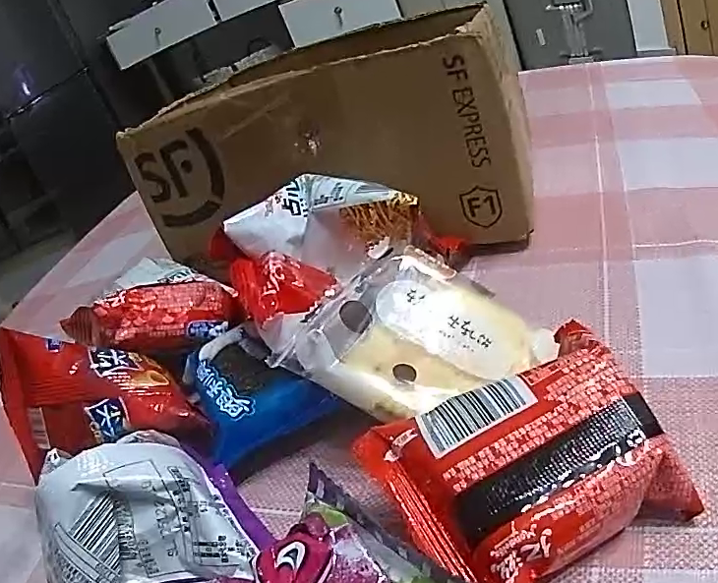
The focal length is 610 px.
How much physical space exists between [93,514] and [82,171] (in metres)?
2.648

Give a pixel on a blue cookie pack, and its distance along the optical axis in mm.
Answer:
[252, 393], 228 mm

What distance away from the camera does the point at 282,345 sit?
211 millimetres

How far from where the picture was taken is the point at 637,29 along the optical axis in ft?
6.915

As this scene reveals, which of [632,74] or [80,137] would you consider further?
[80,137]

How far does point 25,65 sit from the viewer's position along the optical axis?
2.201 m

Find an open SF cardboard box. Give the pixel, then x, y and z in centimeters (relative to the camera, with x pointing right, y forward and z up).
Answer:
(330,138), at (-1.4, 29.6, 7.7)

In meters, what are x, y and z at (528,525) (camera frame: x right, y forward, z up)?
(0.042, 0.136, -0.056)

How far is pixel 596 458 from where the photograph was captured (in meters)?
0.144

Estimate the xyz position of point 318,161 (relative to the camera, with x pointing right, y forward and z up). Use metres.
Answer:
(-0.020, 0.305, 0.067)

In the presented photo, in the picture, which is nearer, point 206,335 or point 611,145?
point 206,335

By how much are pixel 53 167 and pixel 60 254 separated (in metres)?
0.417

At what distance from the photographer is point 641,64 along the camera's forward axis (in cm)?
55.1

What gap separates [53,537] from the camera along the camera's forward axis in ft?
0.544

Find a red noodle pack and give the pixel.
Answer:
(537, 452)

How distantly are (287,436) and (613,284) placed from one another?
15.7 cm

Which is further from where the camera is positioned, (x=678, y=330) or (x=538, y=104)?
(x=538, y=104)

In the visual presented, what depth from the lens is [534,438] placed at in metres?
0.152

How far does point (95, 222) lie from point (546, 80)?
249.1 centimetres

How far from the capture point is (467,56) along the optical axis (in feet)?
0.835

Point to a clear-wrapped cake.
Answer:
(419, 334)
